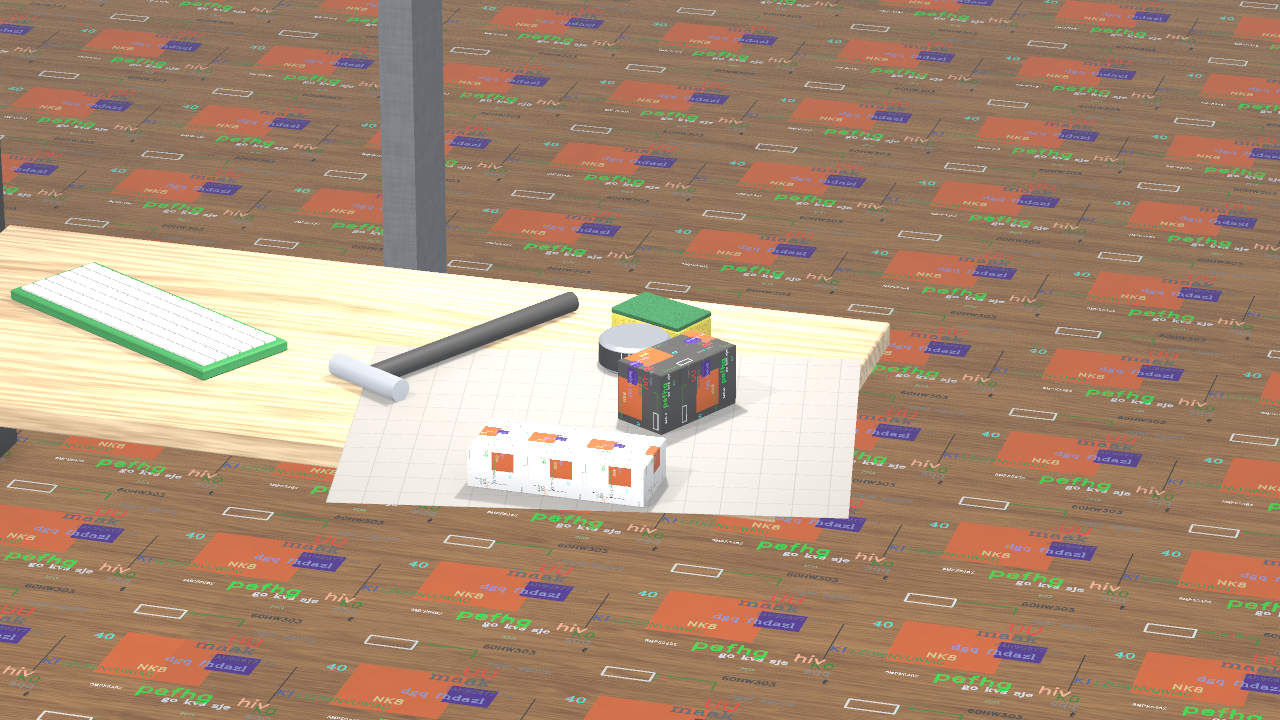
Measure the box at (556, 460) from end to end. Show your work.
Physical size: about 22.0 cm
Edge pixels: (467, 450), (665, 474)
Size in the image = sqrt((665 - 467)^2 + (474 - 450)^2) = 199 px
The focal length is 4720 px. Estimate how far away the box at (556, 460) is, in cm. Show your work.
Depth = focal length * physical size / size in the image = 4720 * 22.0 / 199 = 521.8 cm
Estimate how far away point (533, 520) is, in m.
7.16
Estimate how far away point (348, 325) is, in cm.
563.2
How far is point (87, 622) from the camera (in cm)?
683.6
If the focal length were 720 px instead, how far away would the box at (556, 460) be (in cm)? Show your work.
Depth = focal length * physical size / size in the image = 720 * 22.0 / 199 = 79.6 cm
